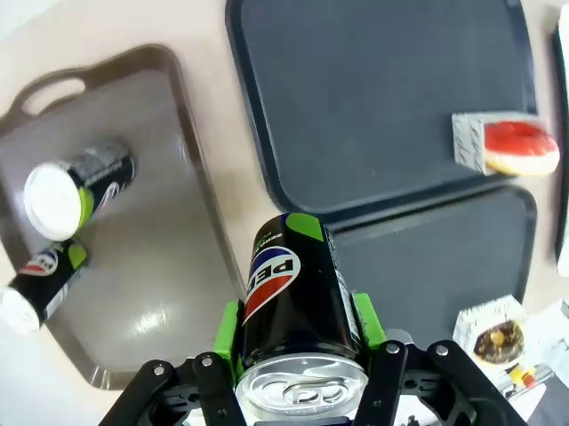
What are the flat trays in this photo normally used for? Carrying or holding items
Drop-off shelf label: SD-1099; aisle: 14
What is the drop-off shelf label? SD-1099
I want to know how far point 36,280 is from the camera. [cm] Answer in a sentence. Point 36,280 sits about 22.7 cm away.
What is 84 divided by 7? 12
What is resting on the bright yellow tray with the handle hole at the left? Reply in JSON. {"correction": "The tray at the left with the handle hole is brownish grey, not bright yellow", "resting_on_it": "two dark cans"}
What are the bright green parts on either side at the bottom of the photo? The gripper's finger pads
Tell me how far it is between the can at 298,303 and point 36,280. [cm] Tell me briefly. Somewhere around 25.1 cm.
